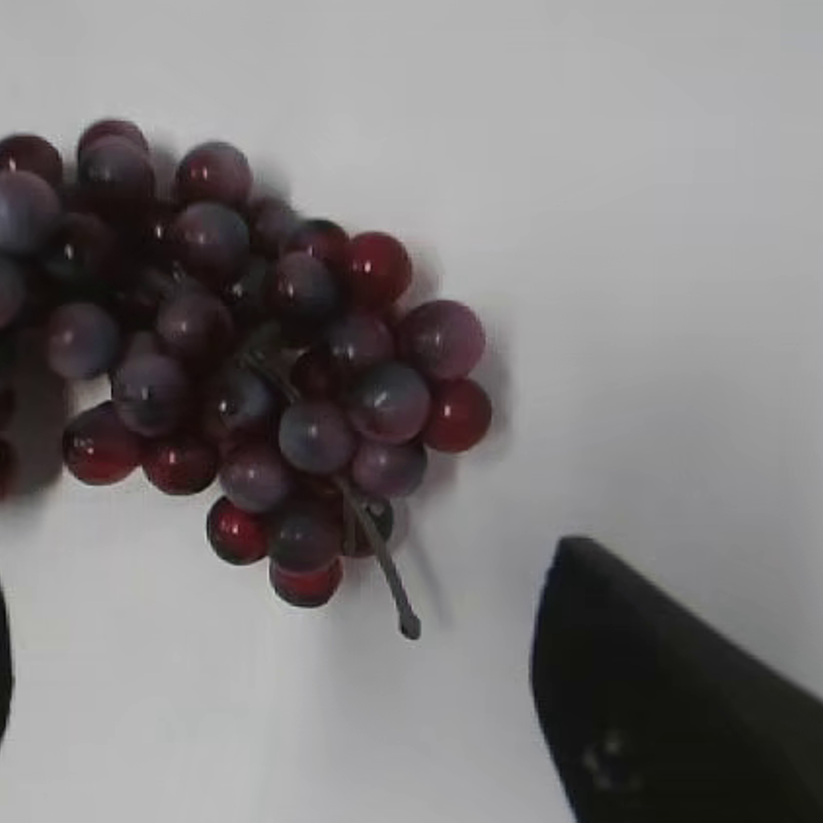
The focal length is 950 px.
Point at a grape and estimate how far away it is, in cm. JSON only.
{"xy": [439, 334], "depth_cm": 21.4}
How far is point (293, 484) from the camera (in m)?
0.218
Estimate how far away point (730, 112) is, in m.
0.239
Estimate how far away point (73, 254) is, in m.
0.203
